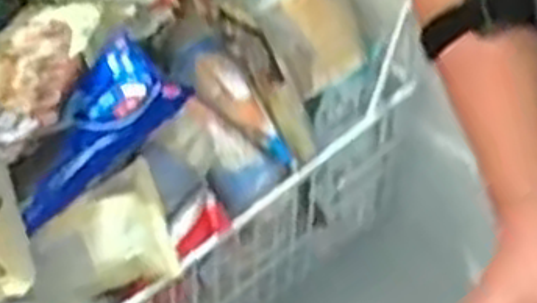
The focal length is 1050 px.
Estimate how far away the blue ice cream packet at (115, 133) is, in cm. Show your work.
Endpoints: (169, 77), (25, 228)
Actual size ≈ 13.5 cm
Apparent size = sqrt((169 - 25)^2 + (228 - 77)^2) = 209 px
Distance = focal length * actual size / apparent size = 1050 * 13.5 / 209 = 67.8 cm
